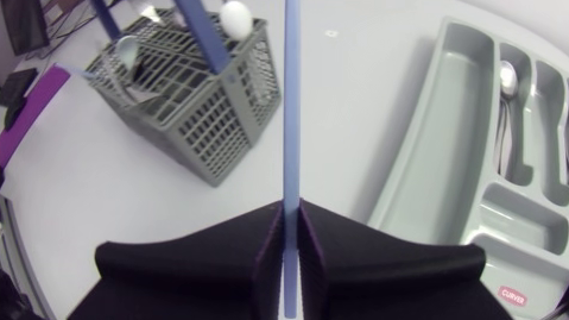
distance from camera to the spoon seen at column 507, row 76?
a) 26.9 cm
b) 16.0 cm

a)

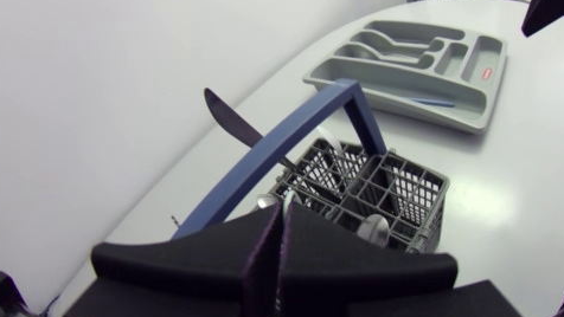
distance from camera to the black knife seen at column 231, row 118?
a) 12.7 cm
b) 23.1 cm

b)

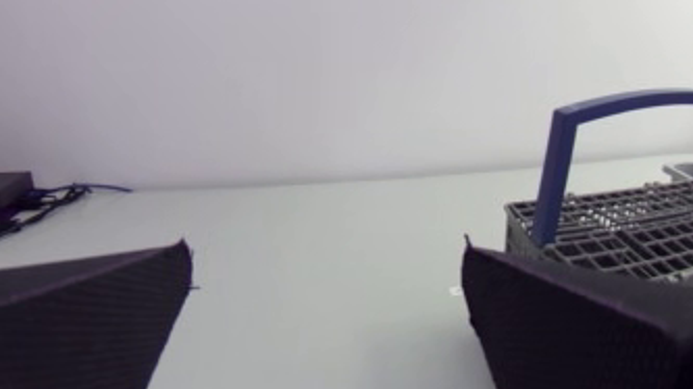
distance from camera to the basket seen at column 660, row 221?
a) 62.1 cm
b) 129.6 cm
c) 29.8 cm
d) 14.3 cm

c)

